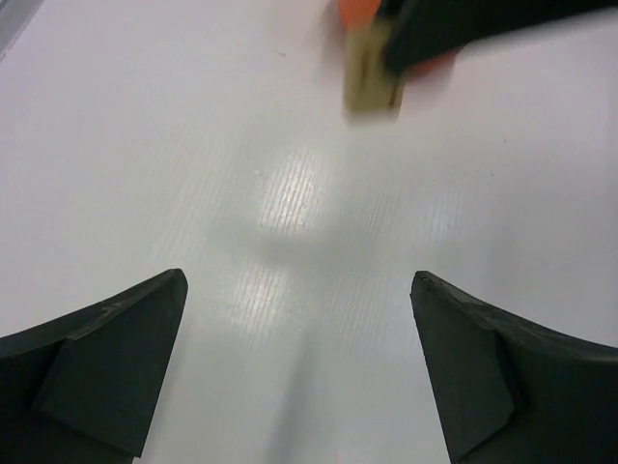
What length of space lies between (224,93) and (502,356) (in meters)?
0.33

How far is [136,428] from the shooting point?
0.11 m

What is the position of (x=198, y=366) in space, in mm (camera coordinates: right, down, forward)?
(-85, 97, 281)

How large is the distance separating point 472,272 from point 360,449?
0.18m

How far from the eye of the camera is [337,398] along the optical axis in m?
0.30

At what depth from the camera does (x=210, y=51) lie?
0.35 m

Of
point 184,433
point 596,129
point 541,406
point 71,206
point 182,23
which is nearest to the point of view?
point 541,406

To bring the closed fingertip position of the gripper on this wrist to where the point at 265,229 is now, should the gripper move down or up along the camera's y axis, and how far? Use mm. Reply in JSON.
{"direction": "up", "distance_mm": 23}

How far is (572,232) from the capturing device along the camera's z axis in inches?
15.16

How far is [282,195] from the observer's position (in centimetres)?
32.9

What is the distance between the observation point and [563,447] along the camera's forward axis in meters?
0.07

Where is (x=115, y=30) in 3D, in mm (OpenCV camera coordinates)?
(-177, -186, 336)

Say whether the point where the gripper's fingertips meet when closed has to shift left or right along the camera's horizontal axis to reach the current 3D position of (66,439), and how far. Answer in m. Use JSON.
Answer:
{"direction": "left", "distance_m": 0.047}

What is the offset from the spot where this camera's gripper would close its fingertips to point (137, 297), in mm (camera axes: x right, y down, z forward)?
(-47, 2, -36)

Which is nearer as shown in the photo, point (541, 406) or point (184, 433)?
point (541, 406)

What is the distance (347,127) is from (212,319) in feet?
0.70

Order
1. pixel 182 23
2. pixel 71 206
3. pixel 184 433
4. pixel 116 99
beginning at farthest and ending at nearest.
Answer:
pixel 182 23 > pixel 116 99 > pixel 71 206 > pixel 184 433

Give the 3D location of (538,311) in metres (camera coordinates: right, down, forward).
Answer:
(0.214, 0.070, 0.353)

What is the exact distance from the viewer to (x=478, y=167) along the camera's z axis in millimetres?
381

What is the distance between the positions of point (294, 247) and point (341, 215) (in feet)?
0.17

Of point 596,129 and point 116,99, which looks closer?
point 116,99

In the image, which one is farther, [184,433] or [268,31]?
[268,31]

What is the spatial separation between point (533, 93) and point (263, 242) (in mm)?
355

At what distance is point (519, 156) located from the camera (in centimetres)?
39.6

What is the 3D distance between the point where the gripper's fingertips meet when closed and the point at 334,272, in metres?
0.17

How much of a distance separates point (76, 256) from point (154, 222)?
0.201 feet

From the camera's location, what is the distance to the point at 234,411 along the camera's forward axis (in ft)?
0.91
